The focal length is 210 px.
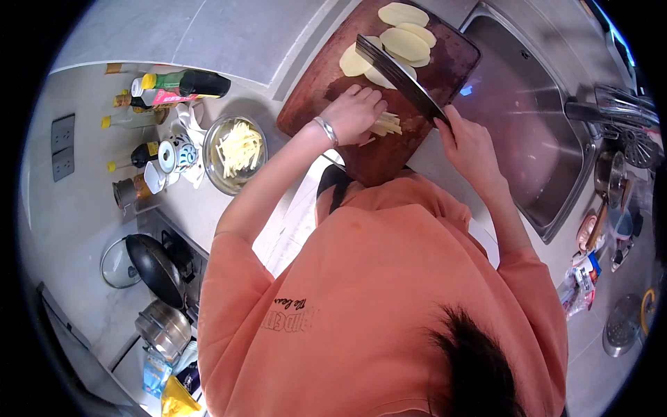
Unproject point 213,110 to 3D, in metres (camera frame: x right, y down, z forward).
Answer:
(-0.329, -0.259, 0.419)

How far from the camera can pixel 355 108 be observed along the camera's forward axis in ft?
0.964

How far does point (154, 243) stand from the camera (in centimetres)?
49.1

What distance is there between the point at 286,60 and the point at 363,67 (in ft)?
0.485

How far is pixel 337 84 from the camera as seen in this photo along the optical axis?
0.351 meters

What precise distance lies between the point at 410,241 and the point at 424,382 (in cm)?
15.4

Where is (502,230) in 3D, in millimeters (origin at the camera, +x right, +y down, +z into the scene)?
(231, 25, 250)

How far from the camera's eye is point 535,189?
0.509 m

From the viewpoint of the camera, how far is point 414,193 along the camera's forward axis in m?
0.363

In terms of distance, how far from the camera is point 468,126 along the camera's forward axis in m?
0.223

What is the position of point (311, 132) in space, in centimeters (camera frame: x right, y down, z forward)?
(-4.5, -11.1, 27.7)

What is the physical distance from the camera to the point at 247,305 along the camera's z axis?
0.214 meters

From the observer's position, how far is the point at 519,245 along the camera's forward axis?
23.9cm

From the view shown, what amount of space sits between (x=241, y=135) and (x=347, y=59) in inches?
10.98

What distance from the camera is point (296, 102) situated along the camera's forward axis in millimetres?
371

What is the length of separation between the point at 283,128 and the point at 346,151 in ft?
0.460

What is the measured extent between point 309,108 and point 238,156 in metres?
0.203
